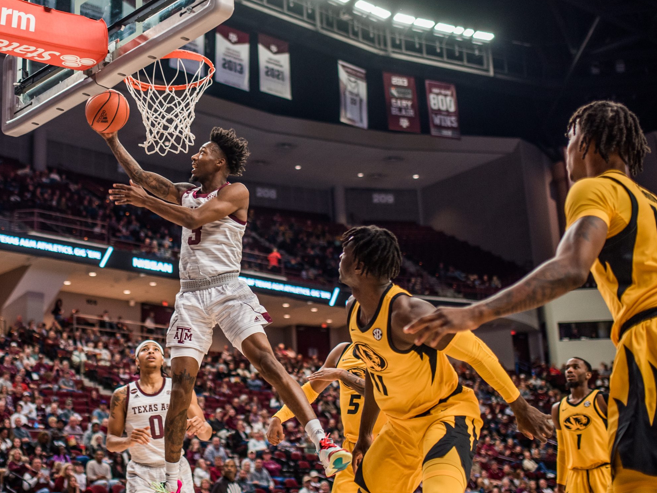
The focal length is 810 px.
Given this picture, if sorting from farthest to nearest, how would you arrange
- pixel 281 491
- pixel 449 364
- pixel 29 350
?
pixel 29 350
pixel 281 491
pixel 449 364

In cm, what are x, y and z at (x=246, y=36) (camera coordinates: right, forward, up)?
(-286, 2849, 735)

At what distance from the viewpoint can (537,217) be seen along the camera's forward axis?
36.6m

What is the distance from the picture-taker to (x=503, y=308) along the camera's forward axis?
2719mm

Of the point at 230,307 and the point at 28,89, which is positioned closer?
the point at 230,307

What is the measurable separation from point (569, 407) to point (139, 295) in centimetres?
2462

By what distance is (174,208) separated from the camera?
5.38 metres

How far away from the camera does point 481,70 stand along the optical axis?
34.7m

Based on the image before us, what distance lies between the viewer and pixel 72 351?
21.0 m

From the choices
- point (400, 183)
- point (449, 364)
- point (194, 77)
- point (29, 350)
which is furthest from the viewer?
point (400, 183)

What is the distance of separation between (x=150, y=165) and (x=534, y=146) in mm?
17341

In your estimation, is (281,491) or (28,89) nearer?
(28,89)

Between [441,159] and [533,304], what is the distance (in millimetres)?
35017

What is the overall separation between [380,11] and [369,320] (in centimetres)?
2941

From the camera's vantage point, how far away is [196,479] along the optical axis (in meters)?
13.4

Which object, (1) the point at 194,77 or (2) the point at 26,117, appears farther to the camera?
(1) the point at 194,77

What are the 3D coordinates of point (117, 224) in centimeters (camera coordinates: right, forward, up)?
(-739, 2848, 77)

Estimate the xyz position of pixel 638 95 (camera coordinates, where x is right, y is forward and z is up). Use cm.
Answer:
(1340, 3507, 652)

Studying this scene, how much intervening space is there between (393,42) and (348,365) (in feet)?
97.3

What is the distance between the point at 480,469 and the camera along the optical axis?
783 inches

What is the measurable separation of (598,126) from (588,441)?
4.97 m

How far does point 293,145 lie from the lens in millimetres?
34088

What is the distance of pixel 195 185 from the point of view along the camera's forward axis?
6.54m
